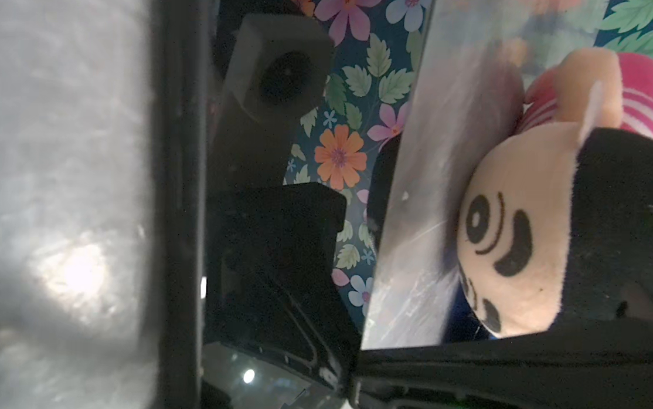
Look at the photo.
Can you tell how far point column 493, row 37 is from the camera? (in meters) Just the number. 0.214
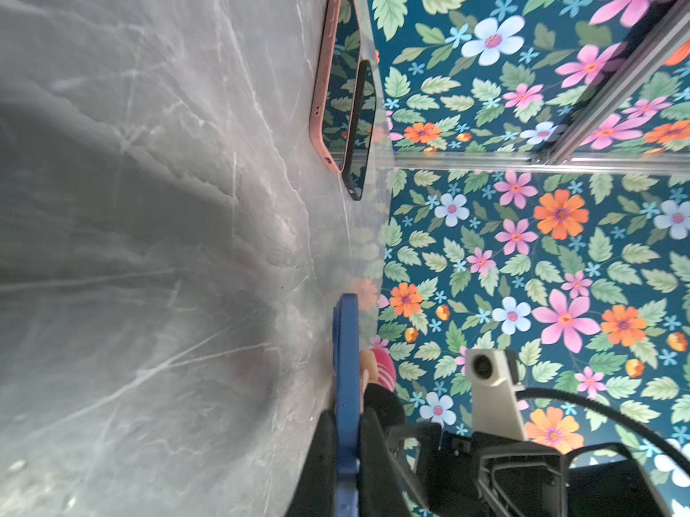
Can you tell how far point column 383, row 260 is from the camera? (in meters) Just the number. 0.746
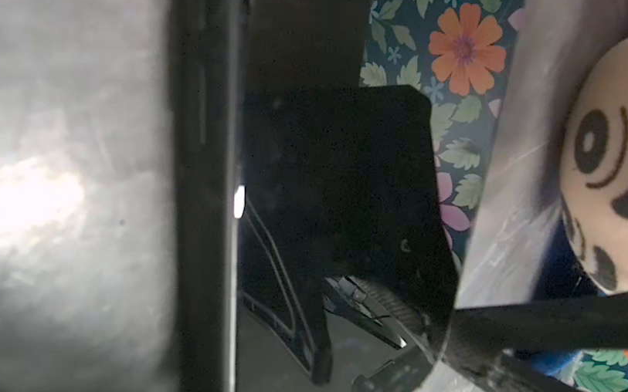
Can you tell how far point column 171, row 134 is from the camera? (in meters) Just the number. 0.068
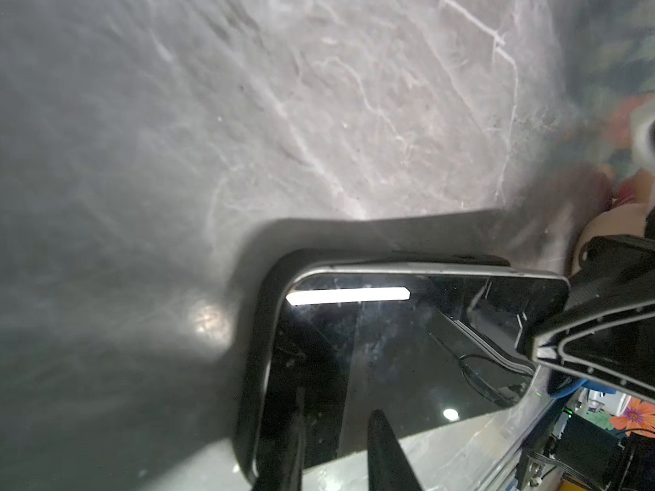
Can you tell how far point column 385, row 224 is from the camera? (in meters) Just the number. 0.116
